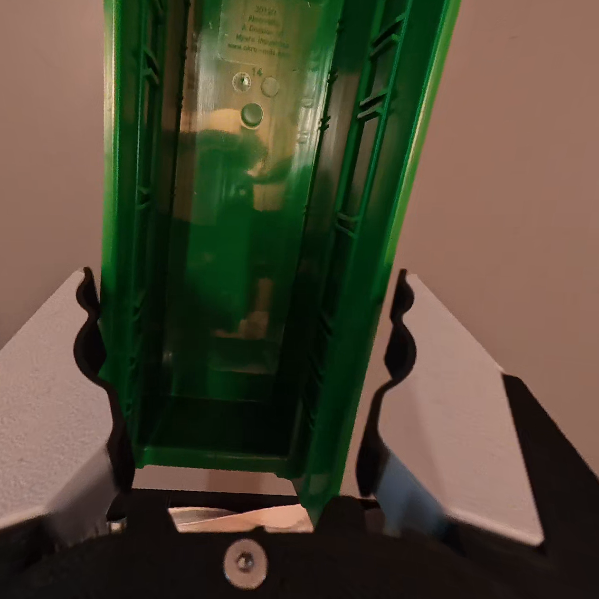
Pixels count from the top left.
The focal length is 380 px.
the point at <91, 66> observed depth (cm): 25.5
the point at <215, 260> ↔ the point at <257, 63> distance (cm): 10.0
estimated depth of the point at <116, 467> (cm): 6.7
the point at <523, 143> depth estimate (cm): 33.9
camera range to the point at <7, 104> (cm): 25.1
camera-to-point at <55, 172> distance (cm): 27.5
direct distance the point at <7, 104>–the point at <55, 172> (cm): 5.4
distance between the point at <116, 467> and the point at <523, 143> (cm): 37.8
